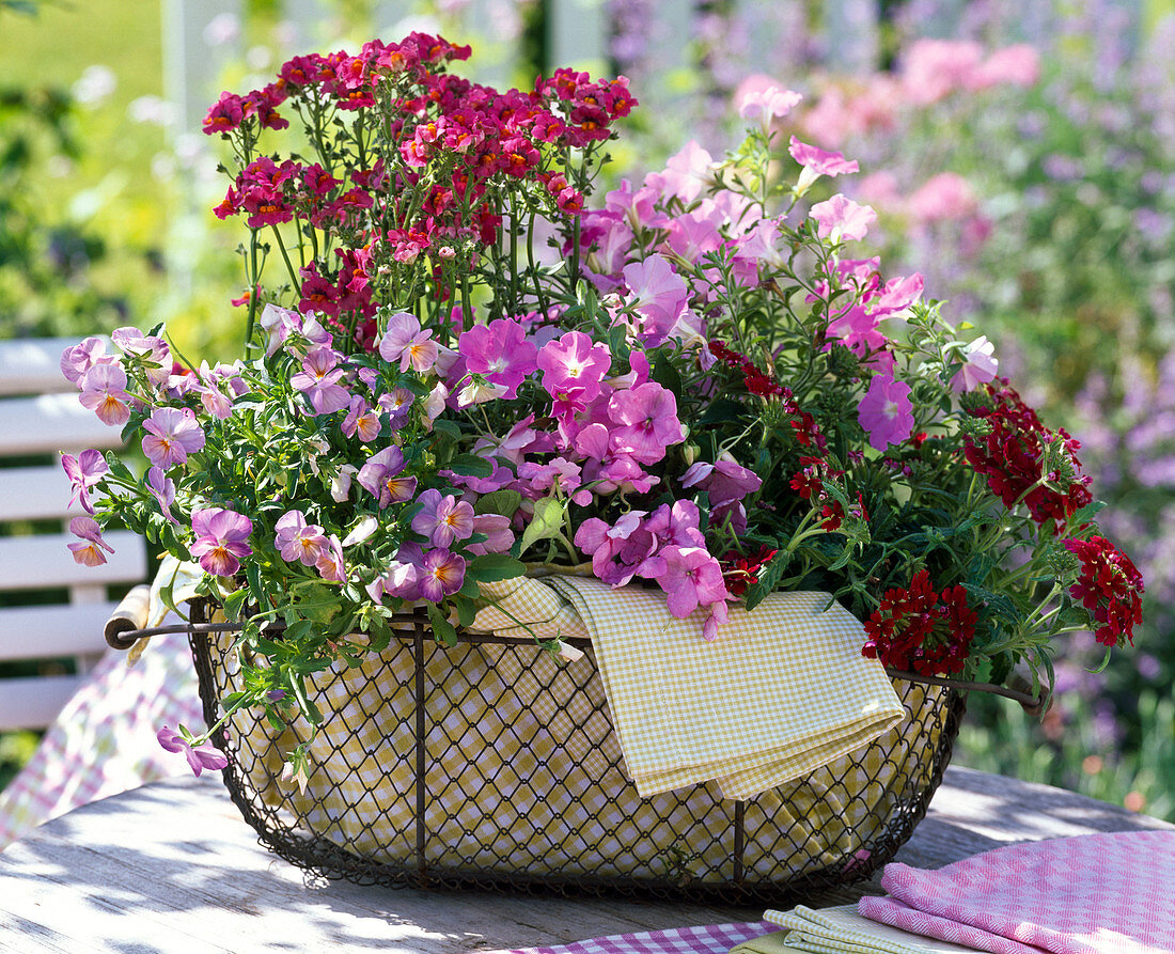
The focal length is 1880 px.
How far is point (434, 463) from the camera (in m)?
0.908
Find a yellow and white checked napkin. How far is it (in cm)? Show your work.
Position in the image: (718, 685)
Endpoints: (474, 622), (894, 723)
Apparent span = sqrt((894 - 474)^2 + (723 - 622)^2) = 432 px
True span ≈ 21.2 cm
Depth = focal length * true span / apparent span = 1880 * 21.2 / 432 = 92.3 cm
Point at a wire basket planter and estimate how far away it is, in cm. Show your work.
Position in the image: (545, 782)
Endpoints: (115, 642), (919, 817)
Apparent span = sqrt((919 - 115)^2 + (817 - 642)^2) = 823 px
True span ≈ 42.8 cm
Depth = focal length * true span / apparent span = 1880 * 42.8 / 823 = 97.8 cm
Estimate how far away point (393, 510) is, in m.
0.900
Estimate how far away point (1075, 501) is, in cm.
95.8
